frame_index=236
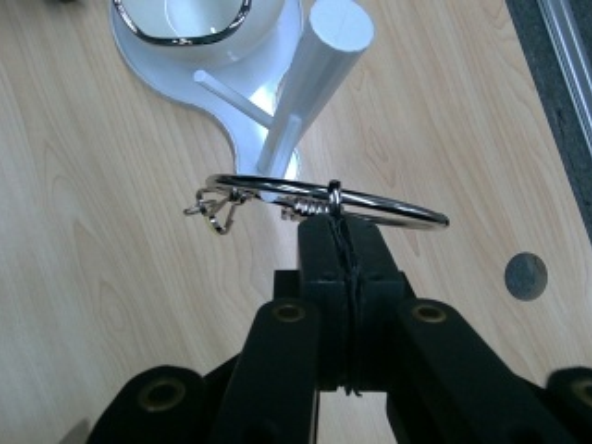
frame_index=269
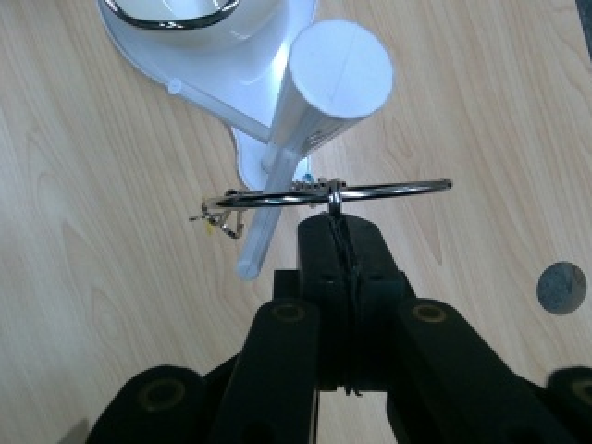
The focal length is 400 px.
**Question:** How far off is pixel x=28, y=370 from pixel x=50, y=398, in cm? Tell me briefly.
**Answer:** Approximately 2.8 centimetres.

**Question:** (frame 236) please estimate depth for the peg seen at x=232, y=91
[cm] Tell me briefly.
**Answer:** Roughly 21.6 centimetres.

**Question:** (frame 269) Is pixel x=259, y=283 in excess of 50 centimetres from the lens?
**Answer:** No.

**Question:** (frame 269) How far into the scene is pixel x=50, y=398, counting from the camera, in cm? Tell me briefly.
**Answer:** 32.0 centimetres.

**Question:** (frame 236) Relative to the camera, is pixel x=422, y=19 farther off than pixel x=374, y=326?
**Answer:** Yes.

